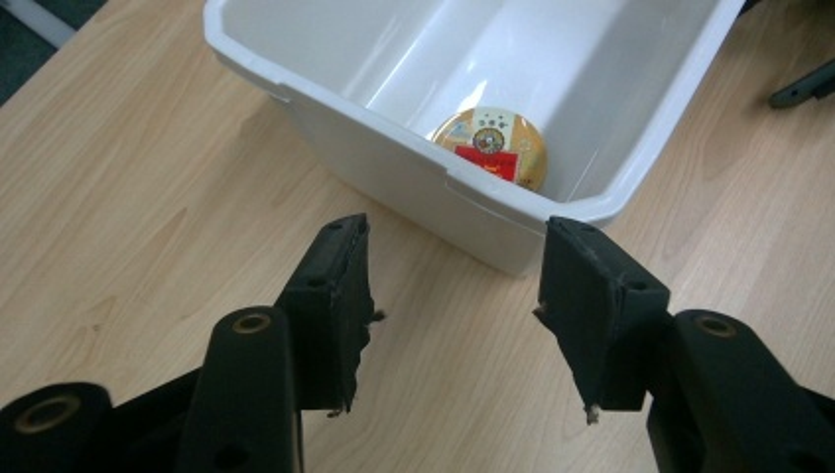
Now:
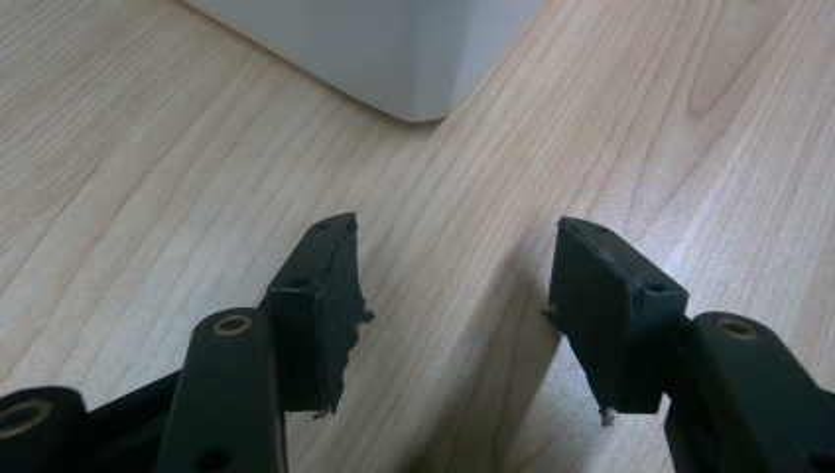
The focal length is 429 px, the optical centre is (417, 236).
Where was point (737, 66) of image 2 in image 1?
[694, 225]
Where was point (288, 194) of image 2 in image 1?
[460, 311]
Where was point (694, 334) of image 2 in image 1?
on the gripper
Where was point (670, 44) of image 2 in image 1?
[655, 213]
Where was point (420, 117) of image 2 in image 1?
[522, 274]
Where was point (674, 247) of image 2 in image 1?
hidden
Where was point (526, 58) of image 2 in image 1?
hidden
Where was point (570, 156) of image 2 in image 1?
hidden
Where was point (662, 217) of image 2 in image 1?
hidden
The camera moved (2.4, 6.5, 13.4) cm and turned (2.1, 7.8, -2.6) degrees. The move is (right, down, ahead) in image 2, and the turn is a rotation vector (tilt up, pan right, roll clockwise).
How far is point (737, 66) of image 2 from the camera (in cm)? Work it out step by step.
Match in image 1: (694, 225)
Lens distortion: small
Without the rotation = (694, 225) rotated by (-2.1, -7.8, 2.6) degrees = (617, 251)
Disparity in y = 251 - 66 = 185 px
Pixels from centre = 251 - 236 = 15 px
Depth = (focal length · move down - pixels from centre · move ahead) / disparity = (429 · 6.5 - 15 · 13.4) / 185 = (2788.5 - 201) / 185 = 2587.5 / 185 = 14.0 cm
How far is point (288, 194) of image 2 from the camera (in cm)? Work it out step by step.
Match in image 1: (460, 311)
Lens distortion: small
Without the rotation = (460, 311) rotated by (-2.1, -7.8, 2.6) degrees = (398, 328)
Disparity in y = 328 - 194 = 134 px
Pixels from centre = 328 - 236 = 92 px
Depth = (focal length · move down - pixels from centre · move ahead) / disparity = (429 · 6.5 - 92 · 13.4) / 134 = (2788.5 - 1232.8) / 134 = 1555.7 / 134 = 11.6 cm
